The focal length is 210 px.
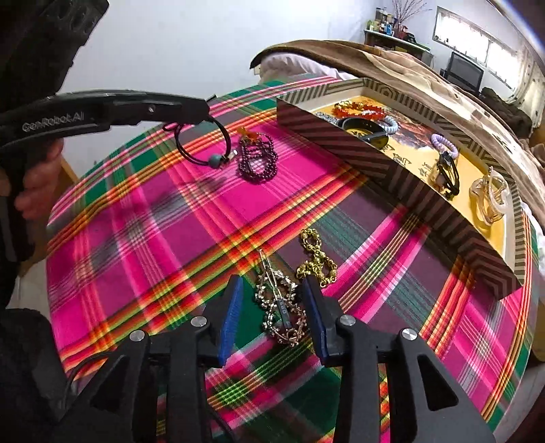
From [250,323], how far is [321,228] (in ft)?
0.27

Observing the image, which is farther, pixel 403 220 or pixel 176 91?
pixel 176 91

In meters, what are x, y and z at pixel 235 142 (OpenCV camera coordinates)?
(-0.038, -0.094, 0.213)

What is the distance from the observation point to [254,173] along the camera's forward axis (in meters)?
0.18

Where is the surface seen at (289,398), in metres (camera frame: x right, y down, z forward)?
(0.010, 0.094, 0.088)

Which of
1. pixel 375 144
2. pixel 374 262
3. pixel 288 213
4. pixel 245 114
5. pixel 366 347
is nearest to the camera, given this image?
pixel 366 347

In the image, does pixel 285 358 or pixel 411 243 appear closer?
pixel 285 358

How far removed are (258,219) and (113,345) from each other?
0.15 meters

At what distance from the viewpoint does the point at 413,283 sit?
0.12 meters

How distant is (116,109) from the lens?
0.217ft

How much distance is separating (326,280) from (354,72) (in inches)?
26.44

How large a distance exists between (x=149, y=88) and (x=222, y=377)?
134.2 centimetres

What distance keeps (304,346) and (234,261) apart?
0.07 metres

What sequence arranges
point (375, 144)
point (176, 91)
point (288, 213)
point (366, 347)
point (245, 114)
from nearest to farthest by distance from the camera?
point (366, 347) → point (288, 213) → point (375, 144) → point (245, 114) → point (176, 91)

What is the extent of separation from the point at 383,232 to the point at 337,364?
0.11 meters

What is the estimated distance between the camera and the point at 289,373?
9.7cm

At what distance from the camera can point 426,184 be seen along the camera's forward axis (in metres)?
0.13

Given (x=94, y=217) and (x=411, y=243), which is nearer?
(x=411, y=243)

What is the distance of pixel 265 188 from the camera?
0.17 m

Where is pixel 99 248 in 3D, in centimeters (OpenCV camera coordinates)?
(-15.6, 1.8, 14.3)

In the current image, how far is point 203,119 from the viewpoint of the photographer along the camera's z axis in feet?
0.40

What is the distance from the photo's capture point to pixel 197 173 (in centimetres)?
18.7

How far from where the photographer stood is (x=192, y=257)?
0.455 ft
